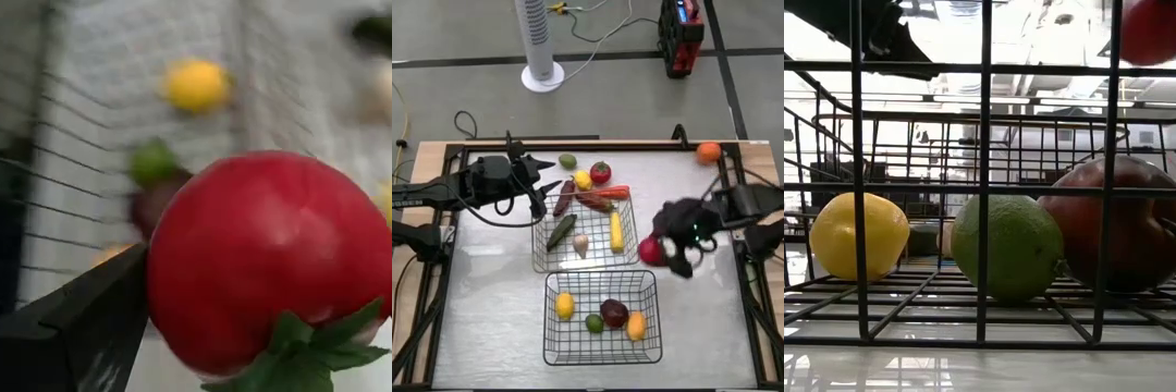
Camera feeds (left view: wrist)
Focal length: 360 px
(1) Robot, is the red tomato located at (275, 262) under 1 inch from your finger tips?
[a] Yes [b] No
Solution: [b]
